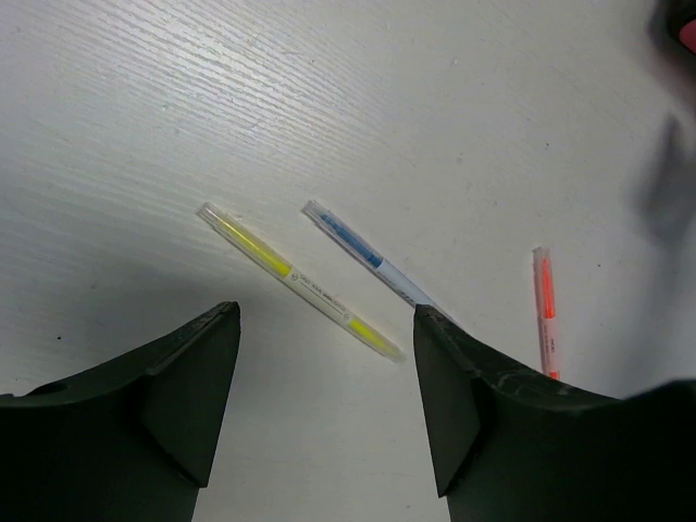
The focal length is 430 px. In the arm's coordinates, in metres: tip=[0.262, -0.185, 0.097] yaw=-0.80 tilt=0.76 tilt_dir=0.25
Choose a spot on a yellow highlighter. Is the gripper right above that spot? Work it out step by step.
Yellow highlighter: pixel (219, 220)
Where the gripper would land: (262, 263)
Offset right in the image ≈ -0.021 m
Offset up in the image ≈ 0.024 m
Image right, in the arm's axes = (cos(yaw), sin(yaw)) = (cos(-0.80), sin(-0.80)) = (0.697, -0.717)
Image up, in the arm's axes = (-sin(yaw), cos(yaw)) = (0.717, 0.697)
Move = offset right · image right + offset up · image up = -0.021 · (0.697, -0.717) + 0.024 · (0.717, 0.697) = (0.003, 0.032) m
New position = tip + move = (0.262, -0.185) + (0.003, 0.032) = (0.265, -0.153) m
Distance to move = √(0.003² + 0.032²) = 0.032 m
Lined up (within 0.02 m)? 0.032 ≥ 0.02, so no
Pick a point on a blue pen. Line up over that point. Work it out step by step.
Blue pen: pixel (324, 220)
Where the gripper would land: (262, 263)
Offset right in the image ≈ 0.034 m
Offset up in the image ≈ 0.021 m
Image right, in the arm's axes = (cos(yaw), sin(yaw)) = (cos(-0.80), sin(-0.80)) = (0.697, -0.717)
Image up, in the arm's axes = (-sin(yaw), cos(yaw)) = (0.717, 0.697)
Move = offset right · image right + offset up · image up = 0.034 · (0.697, -0.717) + 0.021 · (0.717, 0.697) = (0.039, -0.010) m
New position = tip + move = (0.262, -0.185) + (0.039, -0.010) = (0.301, -0.195) m
Distance to move = √(0.039² + (-0.010)²) = 0.040 m
Lined up to begin with (within 0.02 m)? 0.040 ≥ 0.02, so no
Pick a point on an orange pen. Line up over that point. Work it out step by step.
Orange pen: pixel (542, 256)
Where the gripper would land: (262, 263)
Offset right in the image ≈ 0.198 m
Offset up in the image ≈ -0.013 m
Image right, in the arm's axes = (cos(yaw), sin(yaw)) = (cos(-0.80), sin(-0.80)) = (0.697, -0.717)
Image up, in the arm's axes = (-sin(yaw), cos(yaw)) = (0.717, 0.697)
Move = offset right · image right + offset up · image up = 0.198 · (0.697, -0.717) + (-0.013) · (0.717, 0.697) = (0.129, -0.151) m
New position = tip + move = (0.262, -0.185) + (0.129, -0.151) = (0.391, -0.336) m
Distance to move = √(0.129² + (-0.151)²) = 0.199 m
Lined up to begin with (within 0.02 m)? 0.199 ≥ 0.02, so no
